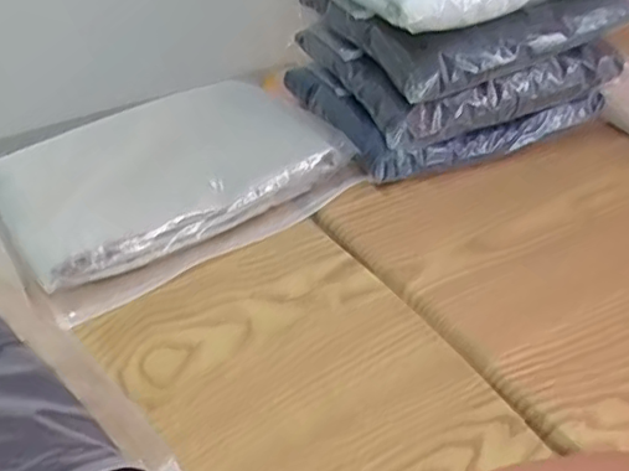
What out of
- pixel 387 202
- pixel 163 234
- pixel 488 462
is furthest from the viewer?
pixel 387 202

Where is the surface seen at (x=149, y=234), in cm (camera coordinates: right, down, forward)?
(-14.0, -0.1, 62.4)

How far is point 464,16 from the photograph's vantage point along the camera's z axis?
65.5cm

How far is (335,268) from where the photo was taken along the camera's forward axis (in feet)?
2.129

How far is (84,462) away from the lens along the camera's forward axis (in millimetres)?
395

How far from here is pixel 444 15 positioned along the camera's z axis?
0.646m

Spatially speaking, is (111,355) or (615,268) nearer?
(111,355)

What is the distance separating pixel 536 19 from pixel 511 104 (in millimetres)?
86

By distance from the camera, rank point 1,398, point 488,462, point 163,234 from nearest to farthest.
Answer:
point 1,398 → point 488,462 → point 163,234

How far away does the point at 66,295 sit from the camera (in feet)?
1.932

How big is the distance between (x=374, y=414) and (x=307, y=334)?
9.0cm

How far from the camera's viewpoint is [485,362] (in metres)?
0.563

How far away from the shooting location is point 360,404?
52.4cm

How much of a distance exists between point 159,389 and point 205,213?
17.3 cm

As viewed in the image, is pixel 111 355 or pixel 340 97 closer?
pixel 111 355

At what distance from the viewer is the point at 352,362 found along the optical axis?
0.556m

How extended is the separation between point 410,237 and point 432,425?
20.2 centimetres

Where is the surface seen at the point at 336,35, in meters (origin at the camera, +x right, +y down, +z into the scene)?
(0.023, -0.210, 0.755)

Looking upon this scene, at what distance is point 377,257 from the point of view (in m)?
0.653

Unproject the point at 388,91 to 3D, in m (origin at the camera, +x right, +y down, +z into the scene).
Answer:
(0.072, -0.139, 0.697)

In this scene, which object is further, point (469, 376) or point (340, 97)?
point (340, 97)

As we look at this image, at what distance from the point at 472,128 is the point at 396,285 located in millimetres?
218

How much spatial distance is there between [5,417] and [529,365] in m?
0.360
